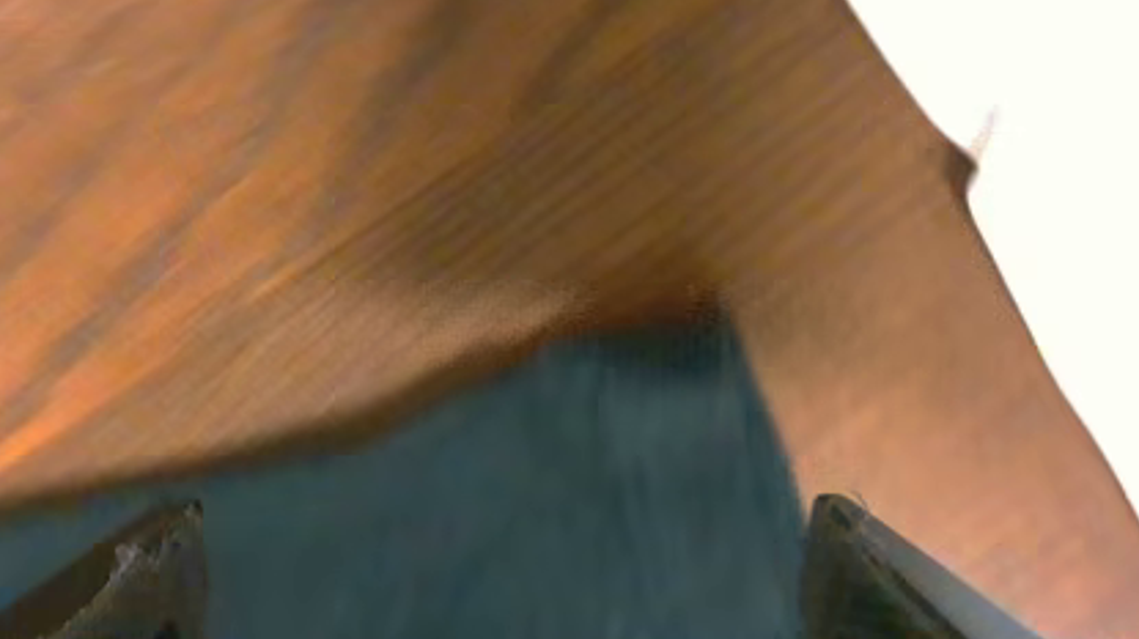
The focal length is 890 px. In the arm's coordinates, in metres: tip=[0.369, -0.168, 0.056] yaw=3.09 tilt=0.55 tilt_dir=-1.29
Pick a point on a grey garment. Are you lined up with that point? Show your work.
Grey garment: at (520, 571)
Going straight down, the gripper lands at: (576, 466)
Offset right in the image ≈ -0.010 m
Offset up in the image ≈ -0.021 m
Image right, in the arm's axes = (cos(yaw), sin(yaw)) = (cos(3.09), sin(3.09)) = (-0.999, 0.052)
Image up, in the arm's axes = (-sin(yaw), cos(yaw)) = (-0.052, -0.999)
Move = offset right * image right + offset up * image up = -0.010 * (-0.999, 0.052) + (-0.021) * (-0.052, -0.999) = (0.011, 0.020) m
Target = tip + move = (0.369, -0.168) + (0.011, 0.020) = (0.380, -0.148) m
Distance to move = sqrt(0.011^2 + 0.020^2) = 0.023 m
Lined up (within 0.02 m)? 0.023 >= 0.02, so no
